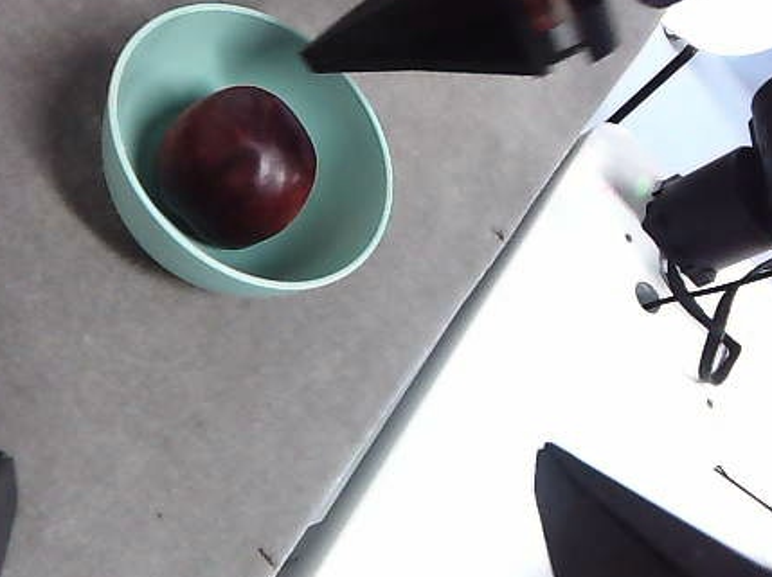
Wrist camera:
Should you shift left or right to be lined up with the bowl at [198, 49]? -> left
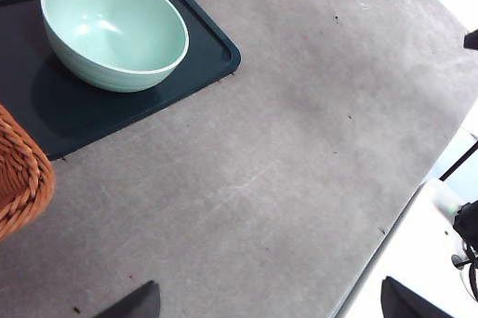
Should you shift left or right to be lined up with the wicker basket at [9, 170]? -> left
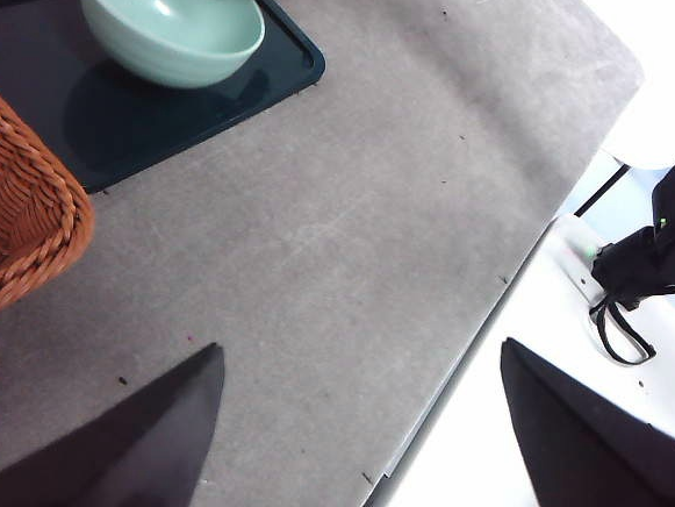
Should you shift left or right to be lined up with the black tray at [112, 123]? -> left
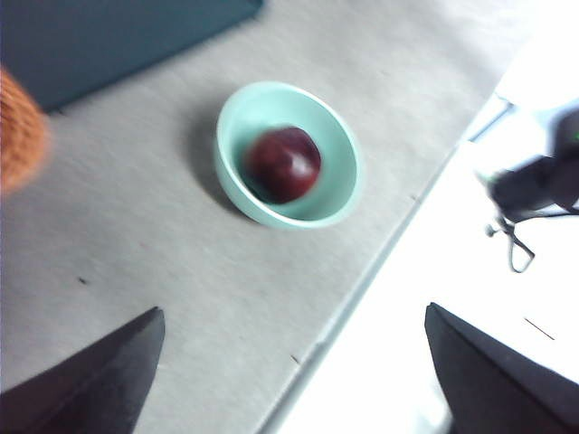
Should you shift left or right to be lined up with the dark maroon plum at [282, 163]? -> left
